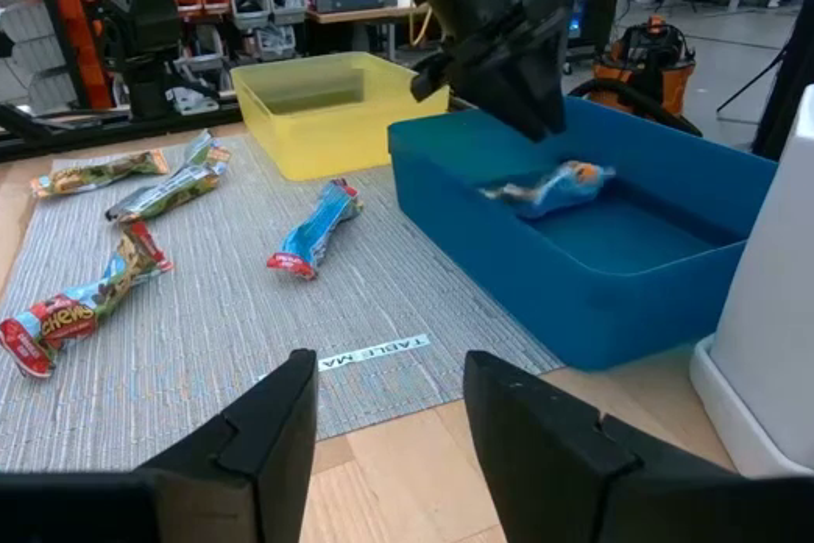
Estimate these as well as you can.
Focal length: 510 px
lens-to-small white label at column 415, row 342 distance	0.302 meters
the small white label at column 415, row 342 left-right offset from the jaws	Right by 0.032 meters
